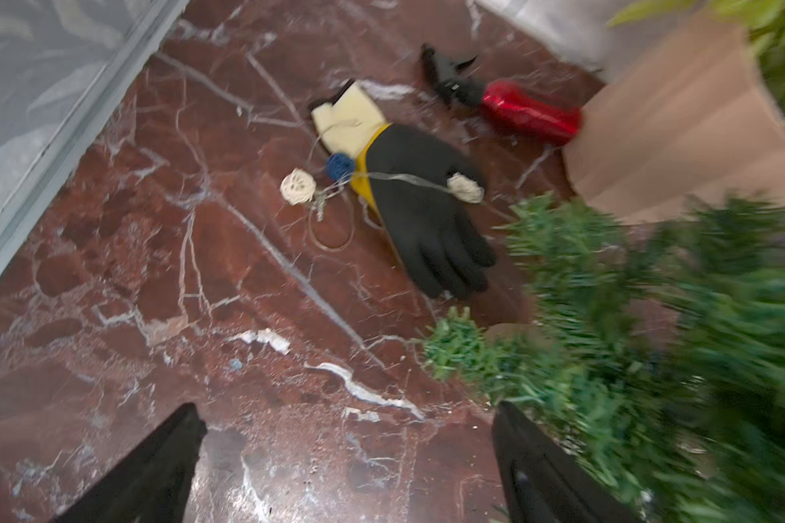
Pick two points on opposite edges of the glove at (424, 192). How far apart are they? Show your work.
Physical size ≈ 24.4 cm
Edge pixels: (353, 84), (486, 287)
Size in the image = √((486 − 353)² + (287 − 84)²) = 243 px
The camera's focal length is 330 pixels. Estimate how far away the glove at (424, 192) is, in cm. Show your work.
Distance = focal length × physical size / size in the image = 330 × 24.4 / 243 = 33.1 cm
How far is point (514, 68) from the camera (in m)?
0.43
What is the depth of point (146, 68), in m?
0.32
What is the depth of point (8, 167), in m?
0.31
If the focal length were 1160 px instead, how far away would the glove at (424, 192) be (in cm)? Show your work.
Distance = focal length × physical size / size in the image = 1160 × 24.4 / 243 = 116.5 cm
